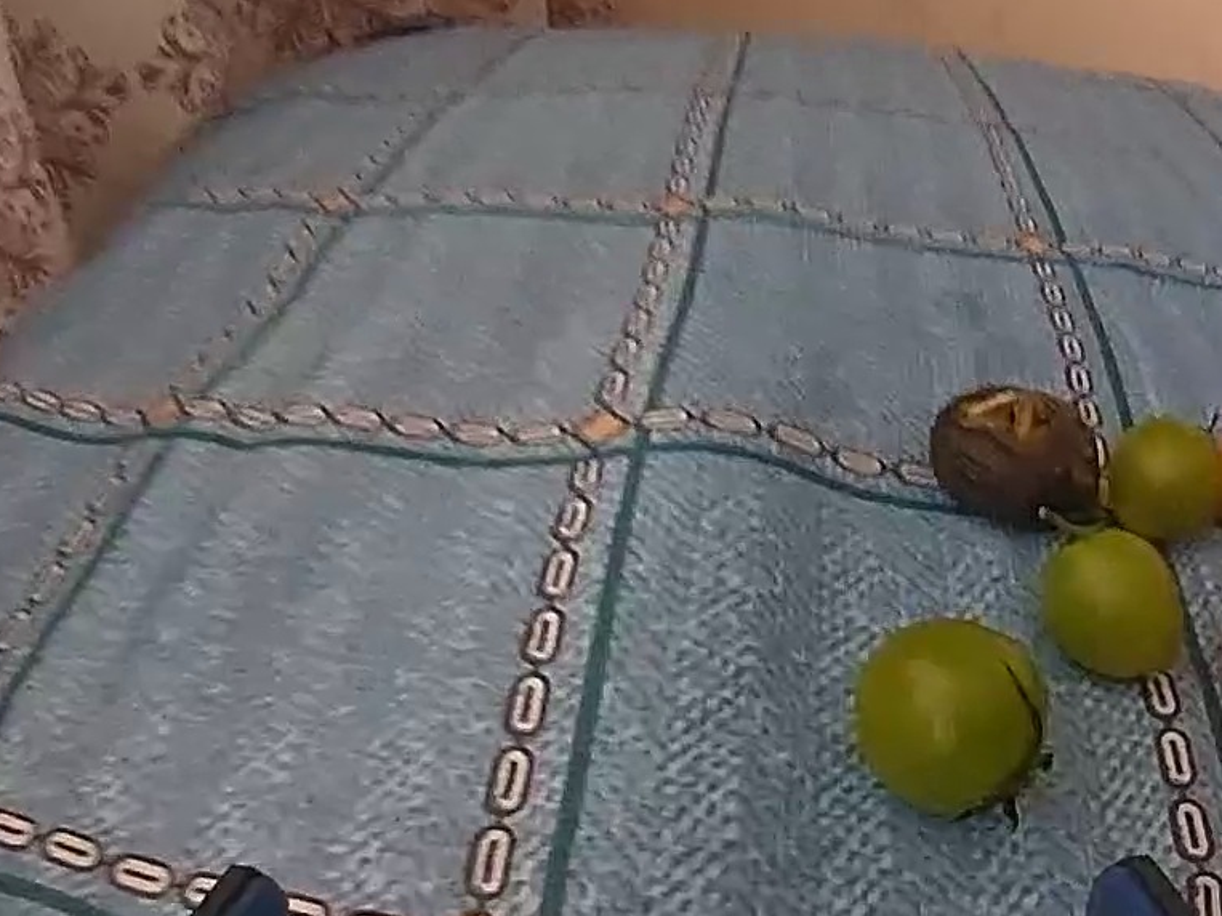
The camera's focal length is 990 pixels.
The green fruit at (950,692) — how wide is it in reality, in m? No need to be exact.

Around 0.03m across.

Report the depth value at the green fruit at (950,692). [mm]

I'd estimate 150mm.

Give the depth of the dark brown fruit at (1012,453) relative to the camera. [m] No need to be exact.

Close to 0.21m.

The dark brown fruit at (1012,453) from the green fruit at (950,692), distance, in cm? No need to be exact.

Looks like 8cm.

